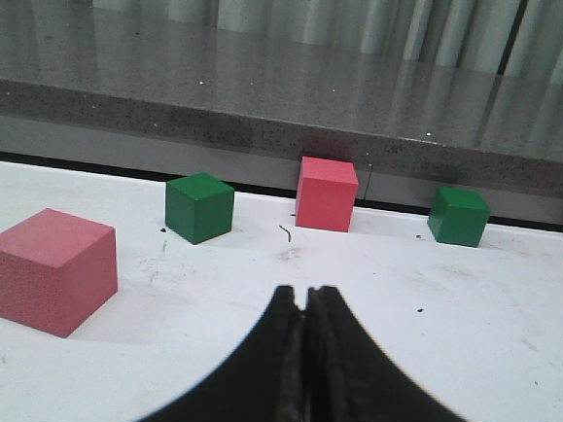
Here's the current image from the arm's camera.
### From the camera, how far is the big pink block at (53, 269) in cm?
30.5

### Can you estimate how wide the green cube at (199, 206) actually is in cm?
6.4

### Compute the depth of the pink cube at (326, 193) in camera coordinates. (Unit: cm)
50.3

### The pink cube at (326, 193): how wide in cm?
6.3

